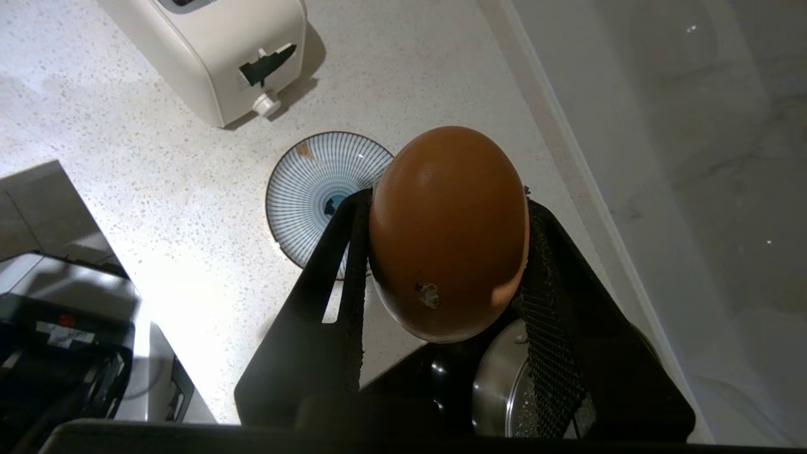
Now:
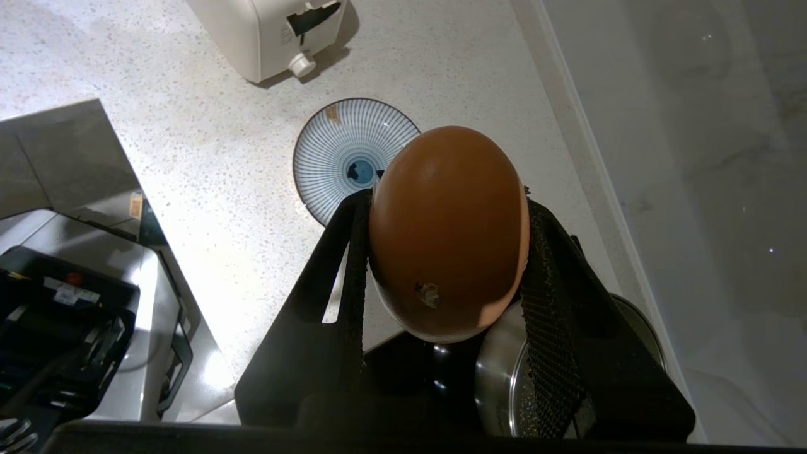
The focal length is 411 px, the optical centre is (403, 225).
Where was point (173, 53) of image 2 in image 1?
[132, 103]
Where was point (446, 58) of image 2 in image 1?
[419, 79]
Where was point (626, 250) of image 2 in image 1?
[620, 258]
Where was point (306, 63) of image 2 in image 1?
[270, 103]
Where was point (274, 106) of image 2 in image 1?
[243, 147]
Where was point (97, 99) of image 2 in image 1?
[56, 161]
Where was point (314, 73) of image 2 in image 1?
[282, 109]
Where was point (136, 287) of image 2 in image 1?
[130, 324]
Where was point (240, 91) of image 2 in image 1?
[206, 136]
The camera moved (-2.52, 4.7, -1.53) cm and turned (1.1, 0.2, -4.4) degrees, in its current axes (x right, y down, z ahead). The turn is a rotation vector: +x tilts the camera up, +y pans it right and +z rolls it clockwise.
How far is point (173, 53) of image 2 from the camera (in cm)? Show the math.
Match in image 1: (132, 103)
Lens distortion: small
With the camera's turn undone = (132, 103) rotated by (-1.1, -0.2, 4.4) degrees = (141, 91)
Disparity in y = 91 - 53 = 38 px
Pixels from centre = 91 - 225 = -134 px
Depth = (focal length * move down - pixels from centre * move ahead) / disparity = (411 * 4.7 - (-134) * (-1.53)) / 38 = (1931.7 - 205.02) / 38 = 1726.68 / 38 = 45.4 cm
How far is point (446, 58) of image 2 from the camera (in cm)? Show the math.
Match in image 1: (419, 79)
Lens distortion: small
With the camera's turn undone = (419, 79) rotated by (-1.1, -0.2, 4.4) degrees = (428, 89)
Disparity in y = 89 - 58 = 31 px
Pixels from centre = 89 - 225 = -136 px
Depth = (focal length * move down - pixels from centre * move ahead) / disparity = (411 * 4.7 - (-136) * (-1.53)) / 31 = (1931.7 - 208.08) / 31 = 1723.62 / 31 = 55.6 cm
